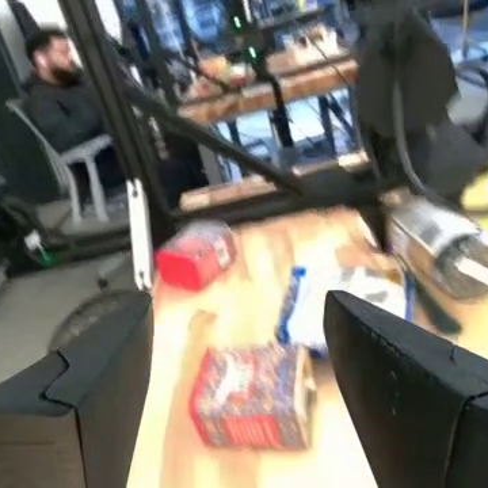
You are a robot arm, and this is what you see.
how much to nudge the hand left or right for the silvery cylinder at pixel (449, 250)
Round it. Reply in plain English.
Answer: 0.18 meters right, roughly.
